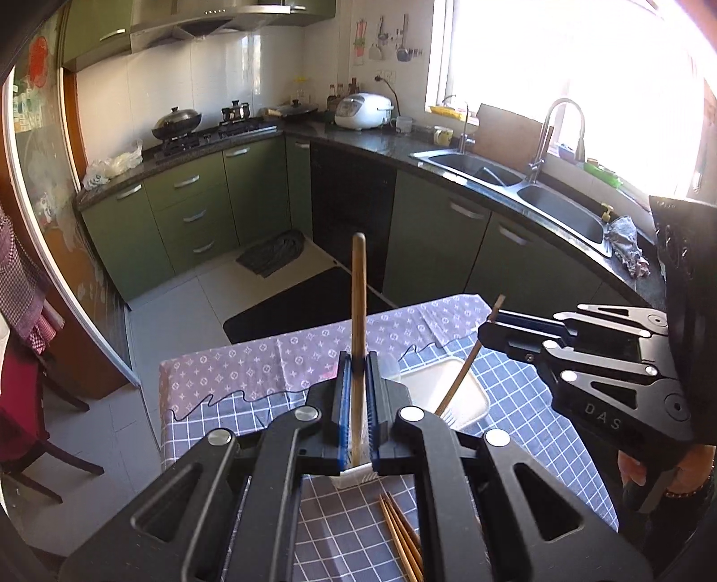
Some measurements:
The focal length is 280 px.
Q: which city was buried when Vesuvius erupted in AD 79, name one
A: Pompeii was buried by the eruption of Vesuvius in AD 79.
Q: camera to the sink counter at <529, 188> distance pls
Answer in m. A rough figure will do. Leave out the unit.
A: 0.87
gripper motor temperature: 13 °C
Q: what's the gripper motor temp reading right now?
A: The gripper motor temperature reads 13 °C.
Q: Which of the two, the wooden chopstick at <359, 314> or the point at <466, 394>, is further from the camera?
A: point at <466, 394>
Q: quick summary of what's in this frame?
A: A kitchen with green cabinets, a stove and a double sink, with black grippers handling wooden chopsticks over a table covered in a checked cloth.
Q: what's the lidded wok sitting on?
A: The gas stove
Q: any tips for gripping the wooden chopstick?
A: Grip it gently but firmly near the middle and keep it aligned with the jaws so it doesn't roll or slip.
